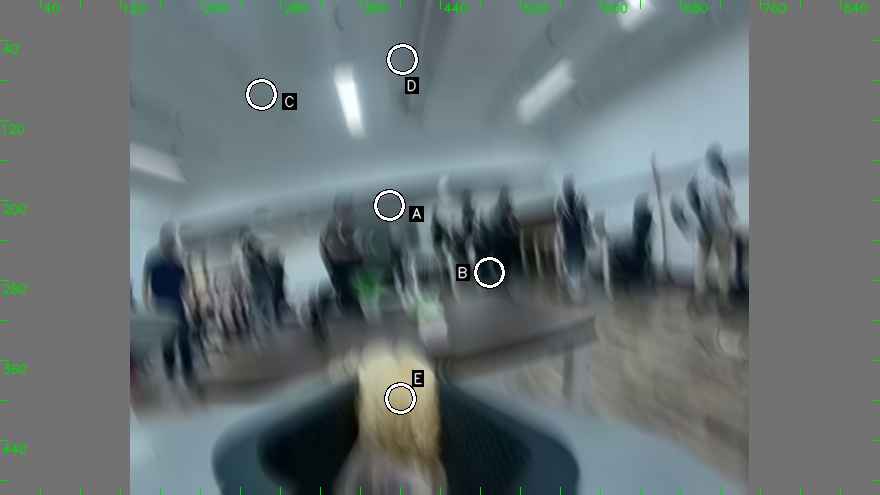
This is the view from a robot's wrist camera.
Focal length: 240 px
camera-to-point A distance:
4.95 m
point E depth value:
0.07 m
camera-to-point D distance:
2.73 m
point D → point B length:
3.28 m
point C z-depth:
2.62 m
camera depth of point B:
3.88 m
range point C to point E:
4.20 m
